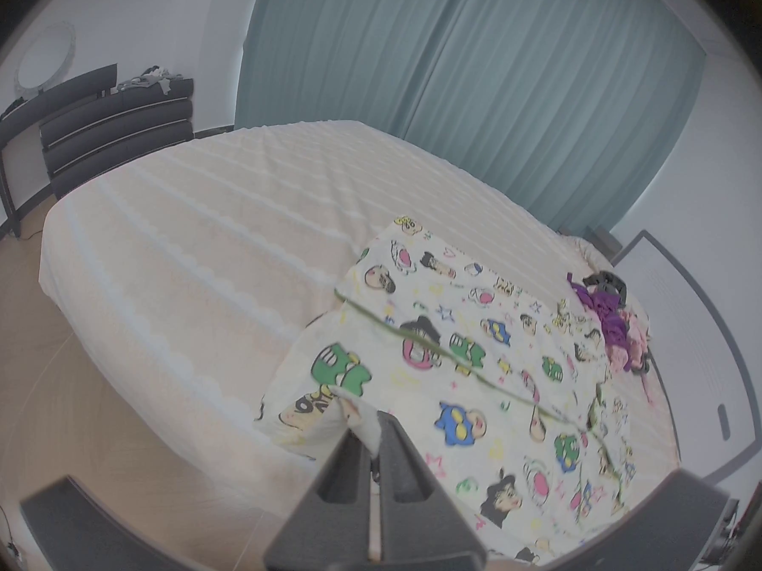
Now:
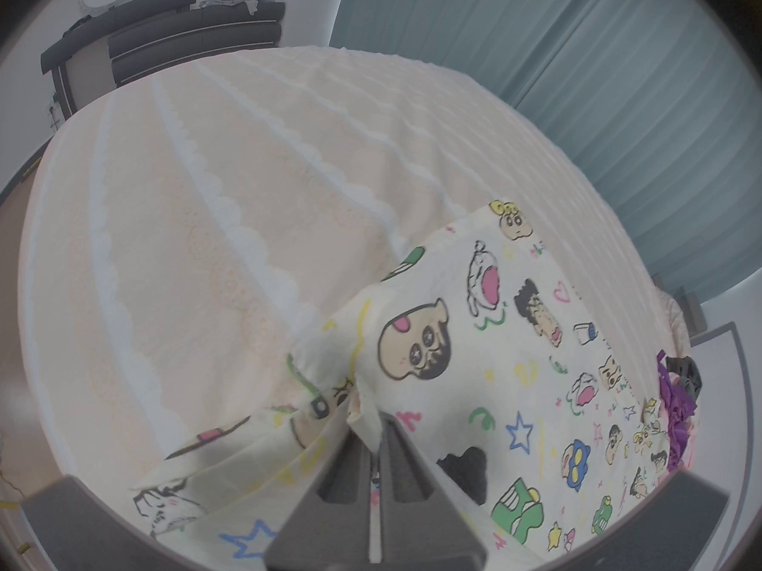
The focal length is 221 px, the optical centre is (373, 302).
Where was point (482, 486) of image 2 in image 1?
[434, 332]
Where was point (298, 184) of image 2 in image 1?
[301, 233]
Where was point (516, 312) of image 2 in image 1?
[422, 266]
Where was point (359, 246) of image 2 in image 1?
[341, 253]
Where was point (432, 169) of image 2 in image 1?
[358, 211]
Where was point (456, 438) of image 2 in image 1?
[410, 312]
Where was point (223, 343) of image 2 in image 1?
[303, 296]
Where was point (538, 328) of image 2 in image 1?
[438, 271]
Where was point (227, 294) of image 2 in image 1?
[296, 279]
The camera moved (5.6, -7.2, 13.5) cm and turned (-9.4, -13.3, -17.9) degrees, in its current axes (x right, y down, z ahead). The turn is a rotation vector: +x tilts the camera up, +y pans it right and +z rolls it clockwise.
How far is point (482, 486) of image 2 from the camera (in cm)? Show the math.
Same point in image 1: (434, 332)
Lens distortion: too large to triangulate
Estimated depth ≈ 8.6 cm
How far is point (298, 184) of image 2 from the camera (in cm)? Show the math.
Same point in image 1: (301, 233)
Lens distortion: too large to triangulate
Estimated depth ≈ 12.9 cm
